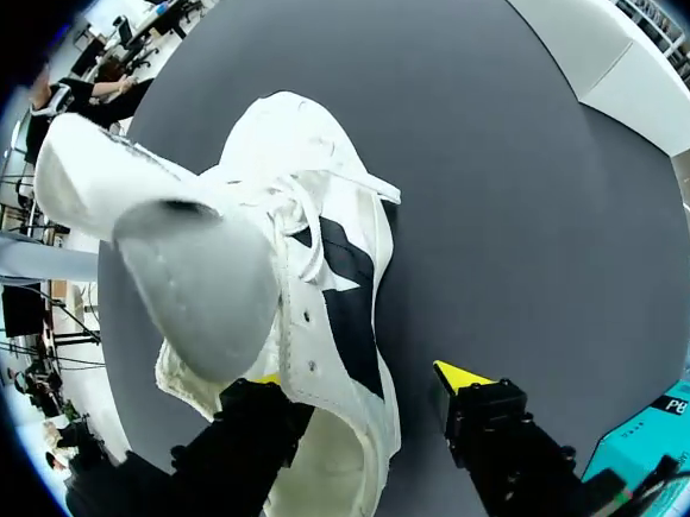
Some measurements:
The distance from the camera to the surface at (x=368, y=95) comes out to 19.3 cm.
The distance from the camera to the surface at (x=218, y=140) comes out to 21.5 cm.
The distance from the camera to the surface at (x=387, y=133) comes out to 18.5 cm.
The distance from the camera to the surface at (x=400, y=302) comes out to 16.8 cm.
